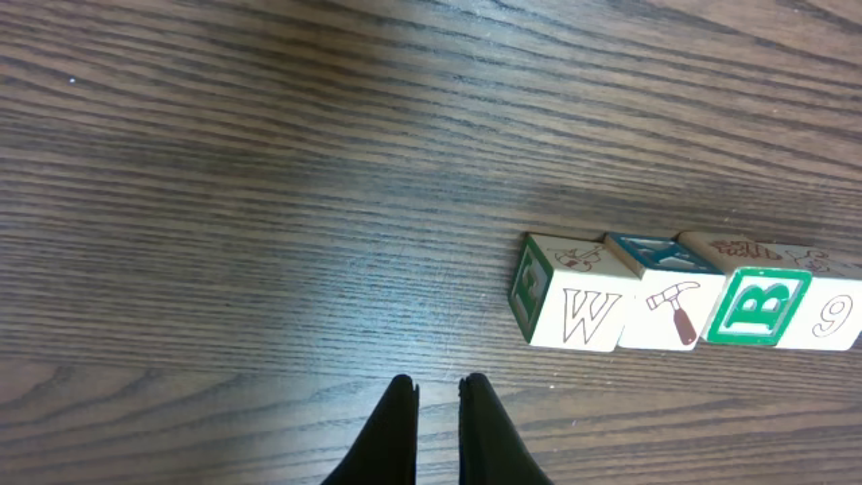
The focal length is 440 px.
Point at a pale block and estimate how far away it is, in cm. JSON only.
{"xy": [573, 283], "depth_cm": 13.5}
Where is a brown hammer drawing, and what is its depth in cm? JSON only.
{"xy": [668, 295], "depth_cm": 14.1}
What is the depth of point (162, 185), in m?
0.140
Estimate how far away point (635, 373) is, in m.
0.195
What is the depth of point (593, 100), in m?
0.142
